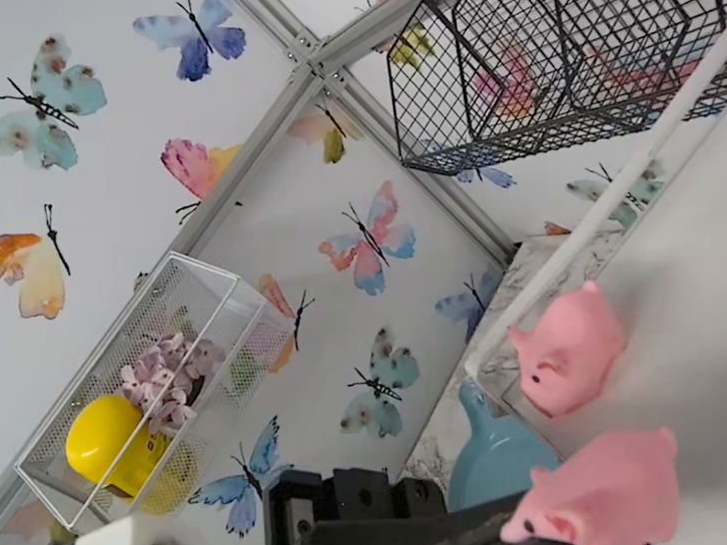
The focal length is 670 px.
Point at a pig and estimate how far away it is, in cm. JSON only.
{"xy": [569, 353], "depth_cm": 24.9}
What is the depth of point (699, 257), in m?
0.257
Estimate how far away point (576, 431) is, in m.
0.252
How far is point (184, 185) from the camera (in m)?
0.852
